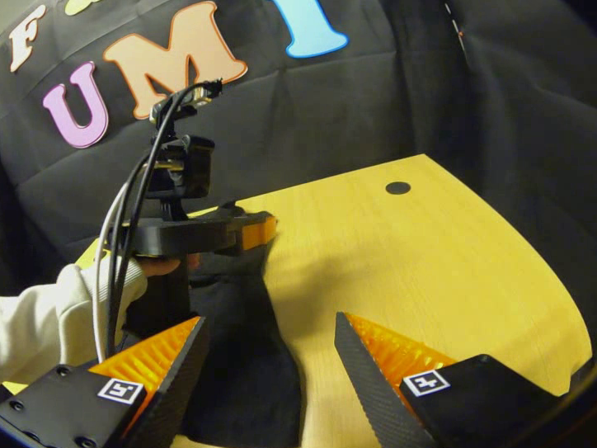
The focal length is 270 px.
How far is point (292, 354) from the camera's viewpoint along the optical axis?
0.918 ft

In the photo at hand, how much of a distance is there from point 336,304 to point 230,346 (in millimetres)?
146

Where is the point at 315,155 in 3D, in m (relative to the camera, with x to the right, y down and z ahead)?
(0.048, -0.203, 0.691)

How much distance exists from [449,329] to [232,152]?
0.656 m

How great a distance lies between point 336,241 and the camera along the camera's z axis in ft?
1.460

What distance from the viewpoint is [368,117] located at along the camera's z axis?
63.1cm

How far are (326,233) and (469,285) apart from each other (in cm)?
25.9

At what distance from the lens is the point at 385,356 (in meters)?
0.100

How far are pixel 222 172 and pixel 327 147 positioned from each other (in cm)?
29.6

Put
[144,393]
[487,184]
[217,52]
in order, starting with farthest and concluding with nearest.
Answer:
[487,184] → [217,52] → [144,393]

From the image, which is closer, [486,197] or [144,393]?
[144,393]

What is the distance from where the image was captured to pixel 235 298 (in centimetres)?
37.6

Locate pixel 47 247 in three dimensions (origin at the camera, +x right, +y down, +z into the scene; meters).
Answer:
(-1.161, 0.123, 0.855)

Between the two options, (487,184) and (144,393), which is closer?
(144,393)

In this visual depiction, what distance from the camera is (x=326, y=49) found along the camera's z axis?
0.537m

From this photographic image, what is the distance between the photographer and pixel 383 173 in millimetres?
620

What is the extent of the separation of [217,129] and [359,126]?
0.366 meters

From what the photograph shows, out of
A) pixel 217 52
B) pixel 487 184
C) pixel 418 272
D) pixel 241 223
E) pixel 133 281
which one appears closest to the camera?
pixel 133 281

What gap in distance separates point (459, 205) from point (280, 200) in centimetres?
39.3

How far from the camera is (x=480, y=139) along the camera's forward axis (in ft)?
2.067

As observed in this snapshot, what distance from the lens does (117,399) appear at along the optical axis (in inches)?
2.07

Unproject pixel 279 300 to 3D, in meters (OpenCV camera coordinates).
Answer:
(-0.024, 0.119, 0.361)

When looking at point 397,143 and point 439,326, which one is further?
point 397,143
